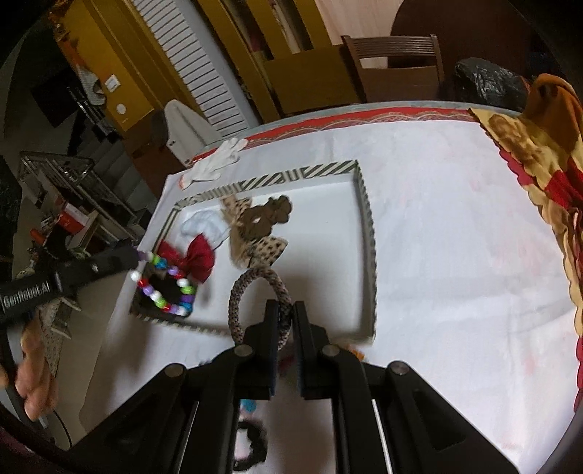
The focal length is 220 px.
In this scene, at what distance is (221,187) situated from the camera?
13.54 inches

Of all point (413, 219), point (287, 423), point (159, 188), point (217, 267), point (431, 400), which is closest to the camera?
point (431, 400)

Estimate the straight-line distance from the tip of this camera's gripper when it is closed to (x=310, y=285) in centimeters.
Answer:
10.9

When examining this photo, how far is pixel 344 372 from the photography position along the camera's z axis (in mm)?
62

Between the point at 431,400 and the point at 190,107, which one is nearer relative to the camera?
the point at 431,400

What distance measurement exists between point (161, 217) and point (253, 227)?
306mm

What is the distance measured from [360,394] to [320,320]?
0.160m

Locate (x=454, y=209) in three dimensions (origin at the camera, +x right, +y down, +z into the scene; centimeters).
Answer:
(21.7, -5.0, 21.5)

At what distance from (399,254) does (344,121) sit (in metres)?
0.337

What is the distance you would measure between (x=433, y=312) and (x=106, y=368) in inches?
19.86

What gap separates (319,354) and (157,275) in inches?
12.18

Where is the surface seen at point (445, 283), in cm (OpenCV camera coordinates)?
(16.6, 3.4, 17.9)

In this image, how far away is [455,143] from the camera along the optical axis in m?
0.269

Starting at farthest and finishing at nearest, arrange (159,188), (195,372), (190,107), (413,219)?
(159,188), (190,107), (413,219), (195,372)

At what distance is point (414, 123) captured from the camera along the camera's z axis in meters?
0.332

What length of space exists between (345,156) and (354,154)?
0.016 meters

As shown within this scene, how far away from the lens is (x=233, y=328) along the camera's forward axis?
5.64 inches

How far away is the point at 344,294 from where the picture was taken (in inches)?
8.47

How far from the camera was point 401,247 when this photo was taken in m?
0.220

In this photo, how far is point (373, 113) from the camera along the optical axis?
39.2 cm

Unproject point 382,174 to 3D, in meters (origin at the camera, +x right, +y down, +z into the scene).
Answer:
(0.146, -0.109, 0.288)

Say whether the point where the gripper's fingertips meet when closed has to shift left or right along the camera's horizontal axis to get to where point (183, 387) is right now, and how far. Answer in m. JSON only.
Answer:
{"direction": "left", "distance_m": 0.034}

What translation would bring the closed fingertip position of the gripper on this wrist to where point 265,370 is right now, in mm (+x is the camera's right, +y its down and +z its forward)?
(-7, 5, -60)

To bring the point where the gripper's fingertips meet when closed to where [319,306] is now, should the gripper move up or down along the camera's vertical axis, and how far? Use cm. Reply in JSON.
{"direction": "down", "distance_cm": 2.1}

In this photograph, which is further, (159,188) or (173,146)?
(159,188)

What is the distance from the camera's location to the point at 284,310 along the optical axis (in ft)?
0.400

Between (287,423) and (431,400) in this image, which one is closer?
(431,400)
